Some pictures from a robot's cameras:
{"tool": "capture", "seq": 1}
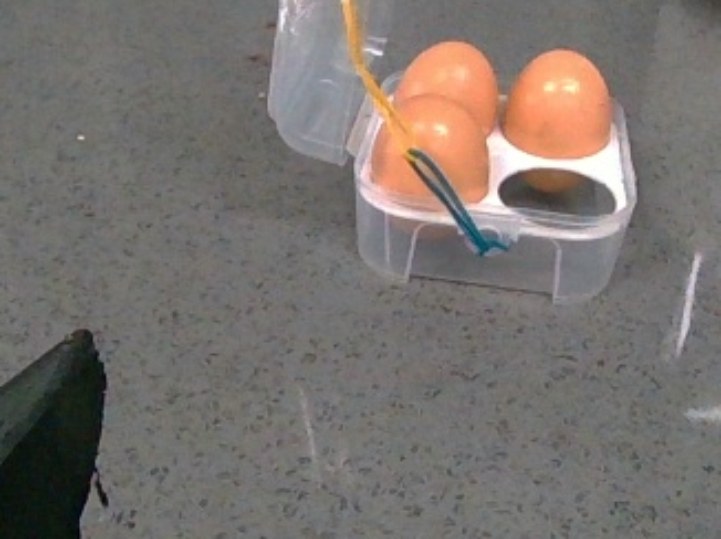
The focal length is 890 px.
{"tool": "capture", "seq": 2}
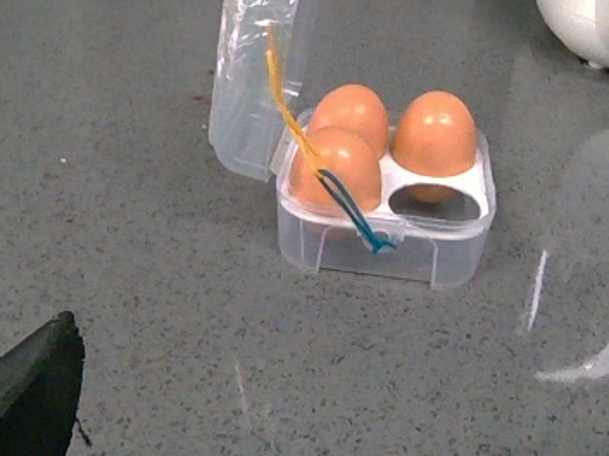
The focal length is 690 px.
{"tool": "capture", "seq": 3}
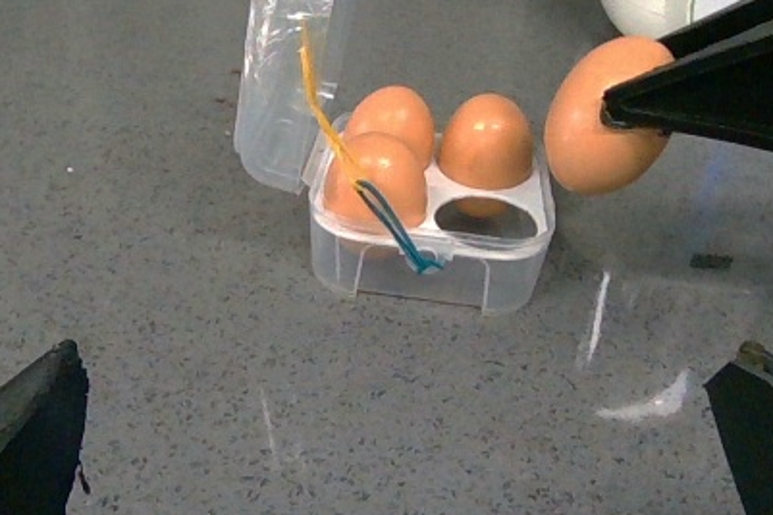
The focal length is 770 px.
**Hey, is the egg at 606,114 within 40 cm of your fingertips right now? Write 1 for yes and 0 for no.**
1

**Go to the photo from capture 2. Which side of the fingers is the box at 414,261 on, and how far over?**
4.2 cm right

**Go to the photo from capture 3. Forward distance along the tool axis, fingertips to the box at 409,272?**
17.2 cm

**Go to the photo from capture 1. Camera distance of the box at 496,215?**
29.2 cm

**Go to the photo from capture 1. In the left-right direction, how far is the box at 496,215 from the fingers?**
2.9 cm right

